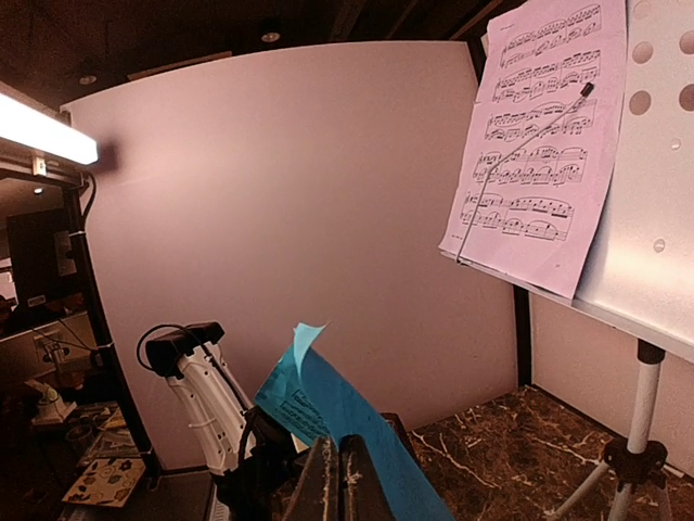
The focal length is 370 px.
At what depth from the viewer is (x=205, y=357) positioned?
518 mm

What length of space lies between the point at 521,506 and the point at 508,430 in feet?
0.79

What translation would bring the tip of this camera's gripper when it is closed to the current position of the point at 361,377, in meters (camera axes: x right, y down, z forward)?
(0.057, 0.219, 0.753)

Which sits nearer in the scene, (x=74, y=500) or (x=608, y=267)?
(x=608, y=267)

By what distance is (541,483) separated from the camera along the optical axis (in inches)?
20.96

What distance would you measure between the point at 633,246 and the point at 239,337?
29.08 inches

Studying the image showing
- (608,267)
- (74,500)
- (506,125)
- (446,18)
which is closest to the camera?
(608,267)

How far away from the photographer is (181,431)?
771 millimetres

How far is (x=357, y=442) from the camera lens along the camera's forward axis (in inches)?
3.38

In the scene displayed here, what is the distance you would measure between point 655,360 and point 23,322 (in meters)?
1.17

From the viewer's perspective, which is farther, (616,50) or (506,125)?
(506,125)

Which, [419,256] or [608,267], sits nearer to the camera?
[608,267]

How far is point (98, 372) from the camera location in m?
0.86

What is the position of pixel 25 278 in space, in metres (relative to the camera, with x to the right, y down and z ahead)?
(-0.752, 0.040, 0.678)

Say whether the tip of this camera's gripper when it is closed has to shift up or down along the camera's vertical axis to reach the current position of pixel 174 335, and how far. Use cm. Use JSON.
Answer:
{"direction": "down", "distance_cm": 5.9}

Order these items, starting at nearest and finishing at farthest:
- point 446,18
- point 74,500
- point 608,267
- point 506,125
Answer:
point 608,267 < point 506,125 < point 74,500 < point 446,18

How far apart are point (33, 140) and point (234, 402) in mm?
508

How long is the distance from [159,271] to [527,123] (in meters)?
0.72

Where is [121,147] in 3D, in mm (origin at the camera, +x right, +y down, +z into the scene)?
(-462, -246, 682)

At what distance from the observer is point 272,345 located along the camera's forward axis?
0.80m

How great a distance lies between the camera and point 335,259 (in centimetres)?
80.4

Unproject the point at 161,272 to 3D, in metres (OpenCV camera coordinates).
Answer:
(-0.373, 0.023, 0.729)

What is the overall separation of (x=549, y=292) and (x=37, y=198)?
1.00 m

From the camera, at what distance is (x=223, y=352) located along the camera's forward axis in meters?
0.77

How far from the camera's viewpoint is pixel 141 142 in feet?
2.27

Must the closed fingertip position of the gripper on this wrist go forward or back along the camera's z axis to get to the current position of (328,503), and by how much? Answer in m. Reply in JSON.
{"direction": "back", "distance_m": 0.031}

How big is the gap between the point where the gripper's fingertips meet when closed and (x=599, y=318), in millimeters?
182
